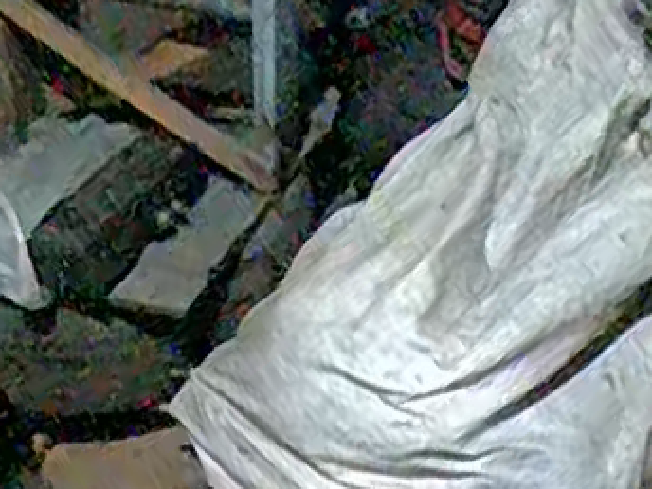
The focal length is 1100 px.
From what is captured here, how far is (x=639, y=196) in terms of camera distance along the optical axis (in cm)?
94.4

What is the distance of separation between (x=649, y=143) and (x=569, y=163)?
0.08 meters

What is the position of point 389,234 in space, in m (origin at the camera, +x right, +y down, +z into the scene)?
(0.055, -0.009, 0.967)

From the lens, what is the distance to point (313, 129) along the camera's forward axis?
1159 millimetres

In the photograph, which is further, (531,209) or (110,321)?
(110,321)

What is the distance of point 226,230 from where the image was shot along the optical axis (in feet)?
3.73

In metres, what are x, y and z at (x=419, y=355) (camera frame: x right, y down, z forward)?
(0.075, 0.089, 0.884)

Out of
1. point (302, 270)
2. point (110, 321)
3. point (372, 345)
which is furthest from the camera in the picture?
point (110, 321)

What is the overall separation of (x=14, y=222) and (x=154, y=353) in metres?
0.22

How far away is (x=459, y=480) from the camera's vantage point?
0.92 m

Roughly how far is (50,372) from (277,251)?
269mm

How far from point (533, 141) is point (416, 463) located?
314mm

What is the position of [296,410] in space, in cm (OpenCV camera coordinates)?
(-2.5, 14.4, 95.1)

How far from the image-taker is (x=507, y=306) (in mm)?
910

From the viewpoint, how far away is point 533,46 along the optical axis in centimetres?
103.6

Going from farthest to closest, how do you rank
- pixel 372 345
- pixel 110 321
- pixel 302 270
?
pixel 110 321 > pixel 302 270 > pixel 372 345

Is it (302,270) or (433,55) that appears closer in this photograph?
(302,270)

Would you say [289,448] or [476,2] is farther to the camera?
[476,2]

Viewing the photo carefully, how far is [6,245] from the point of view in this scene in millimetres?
1022

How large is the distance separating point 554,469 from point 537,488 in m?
0.02

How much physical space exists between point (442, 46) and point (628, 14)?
0.19 metres

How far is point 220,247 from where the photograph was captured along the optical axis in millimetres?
1138

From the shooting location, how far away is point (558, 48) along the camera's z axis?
103.3 centimetres
